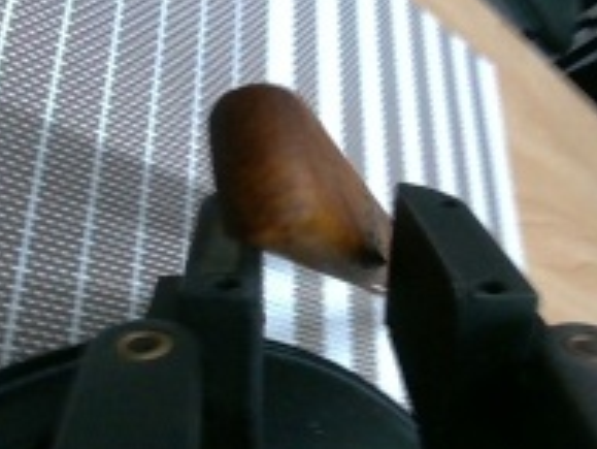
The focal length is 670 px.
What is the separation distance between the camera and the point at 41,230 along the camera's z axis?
13.2 cm

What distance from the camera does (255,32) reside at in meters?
0.202

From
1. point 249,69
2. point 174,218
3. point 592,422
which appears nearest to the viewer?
point 592,422

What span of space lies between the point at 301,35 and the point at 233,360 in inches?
6.40

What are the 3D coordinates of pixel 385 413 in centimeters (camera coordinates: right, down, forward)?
(1.9, 4.2, 15.1)

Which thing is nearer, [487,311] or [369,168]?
[487,311]

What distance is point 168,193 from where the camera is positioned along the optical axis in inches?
6.24

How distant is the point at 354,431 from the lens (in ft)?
0.491

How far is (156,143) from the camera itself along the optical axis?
160mm

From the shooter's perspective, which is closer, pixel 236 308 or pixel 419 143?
pixel 236 308

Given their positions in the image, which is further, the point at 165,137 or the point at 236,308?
the point at 165,137

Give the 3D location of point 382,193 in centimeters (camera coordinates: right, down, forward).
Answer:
(2.8, -1.0, 22.7)

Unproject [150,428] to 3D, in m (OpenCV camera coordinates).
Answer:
(-0.013, 0.018, 0.060)

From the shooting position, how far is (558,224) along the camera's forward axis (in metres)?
0.335

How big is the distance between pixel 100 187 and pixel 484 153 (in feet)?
0.641

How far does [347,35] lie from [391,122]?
3.5 cm

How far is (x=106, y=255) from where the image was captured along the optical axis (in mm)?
141

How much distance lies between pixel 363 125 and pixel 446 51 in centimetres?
9.2

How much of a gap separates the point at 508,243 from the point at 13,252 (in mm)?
214

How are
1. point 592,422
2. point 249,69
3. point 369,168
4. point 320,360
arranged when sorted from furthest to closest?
1. point 369,168
2. point 249,69
3. point 320,360
4. point 592,422

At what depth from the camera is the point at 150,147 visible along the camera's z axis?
0.159m

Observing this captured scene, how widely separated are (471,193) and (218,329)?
21.5 cm

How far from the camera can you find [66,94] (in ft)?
0.479
